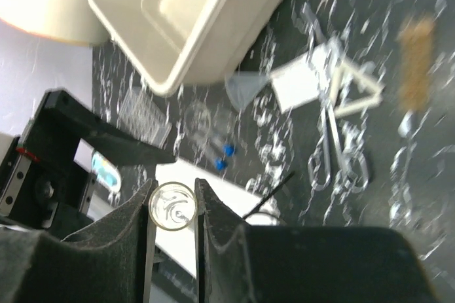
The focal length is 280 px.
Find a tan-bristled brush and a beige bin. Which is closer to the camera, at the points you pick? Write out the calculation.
Tan-bristled brush: at (416, 33), depth: about 28.1 cm
Beige bin: at (146, 16), depth: about 54.2 cm
Depths: 28.1 < 54.2
Closer: tan-bristled brush
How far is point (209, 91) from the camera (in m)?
0.51
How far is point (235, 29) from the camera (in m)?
0.37
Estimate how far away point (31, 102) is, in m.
0.77
